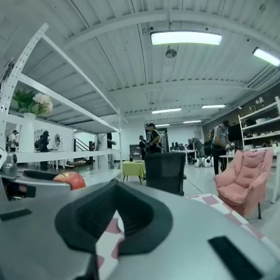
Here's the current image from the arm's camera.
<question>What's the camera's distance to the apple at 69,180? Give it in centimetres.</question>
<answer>14.6 centimetres.</answer>
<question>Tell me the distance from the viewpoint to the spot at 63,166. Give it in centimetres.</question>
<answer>311.7 centimetres.</answer>
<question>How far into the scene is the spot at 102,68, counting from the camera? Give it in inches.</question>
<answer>69.2 inches.</answer>
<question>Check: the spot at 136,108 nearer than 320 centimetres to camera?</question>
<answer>Nope.</answer>
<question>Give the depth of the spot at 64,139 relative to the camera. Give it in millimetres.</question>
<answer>3250 millimetres.</answer>
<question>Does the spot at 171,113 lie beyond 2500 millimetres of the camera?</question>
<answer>Yep.</answer>
